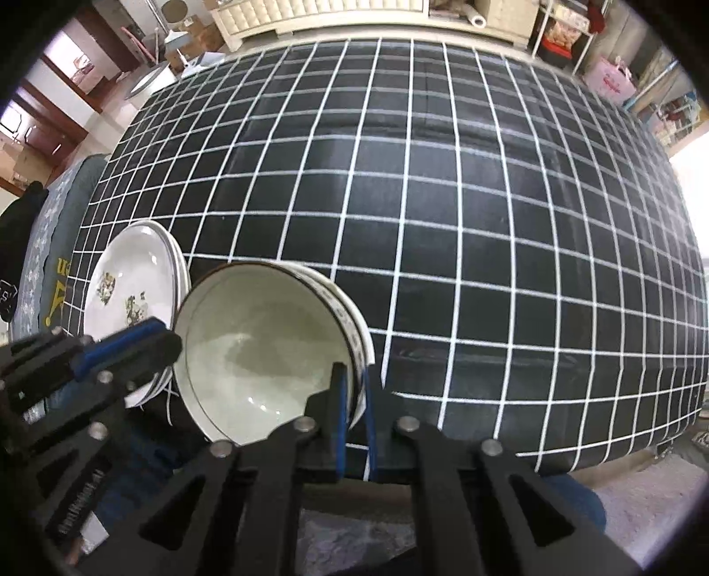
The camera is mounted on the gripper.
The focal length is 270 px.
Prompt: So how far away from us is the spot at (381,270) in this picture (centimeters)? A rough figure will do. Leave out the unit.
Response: 20

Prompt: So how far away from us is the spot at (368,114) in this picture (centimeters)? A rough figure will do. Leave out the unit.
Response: 23

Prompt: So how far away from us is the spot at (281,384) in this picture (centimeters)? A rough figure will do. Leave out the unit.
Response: 13

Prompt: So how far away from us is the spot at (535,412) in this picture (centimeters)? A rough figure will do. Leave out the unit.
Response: 17

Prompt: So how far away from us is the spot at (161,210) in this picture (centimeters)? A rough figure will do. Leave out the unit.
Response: 24

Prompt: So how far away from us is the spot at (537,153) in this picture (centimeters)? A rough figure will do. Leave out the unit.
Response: 21

